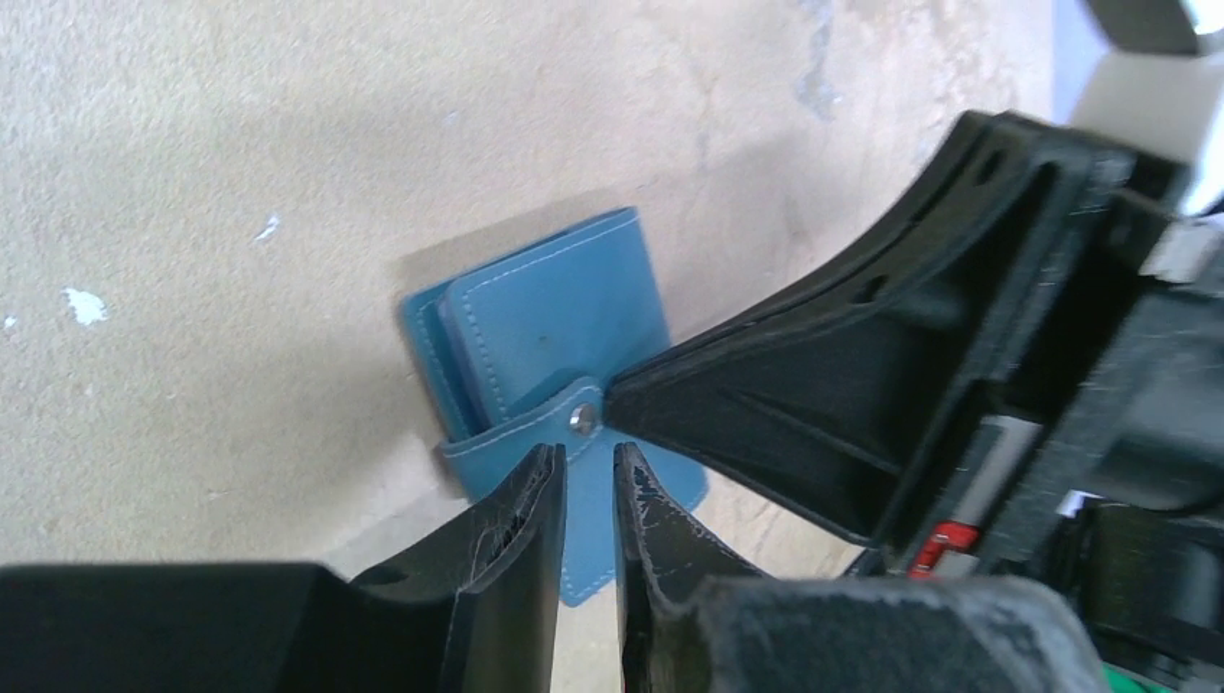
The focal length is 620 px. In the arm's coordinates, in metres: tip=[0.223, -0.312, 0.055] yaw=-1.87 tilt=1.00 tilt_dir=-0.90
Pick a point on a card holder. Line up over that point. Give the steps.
Card holder: pixel (524, 331)
Where the gripper would land: (490, 429)
Gap right in the picture ≈ 0.000 m
Gap up in the picture ≈ 0.029 m
Picture right, in the arm's axes = (cos(yaw), sin(yaw)) = (cos(-1.87), sin(-1.87)) = (-0.295, -0.956)
Picture up, in the arm's axes = (-sin(yaw), cos(yaw)) = (0.956, -0.295)
Move = gap right × picture right + gap up × picture up = 0.000 × (-0.295, -0.956) + 0.029 × (0.956, -0.295) = (0.028, -0.009) m
Goal = tip + move = (0.223, -0.312) + (0.028, -0.009) = (0.251, -0.321) m
Length of the move = √(0.028² + (-0.009)²) = 0.029 m
Lined up before moving (within 0.02 m)? 0.029 ≥ 0.02, so no
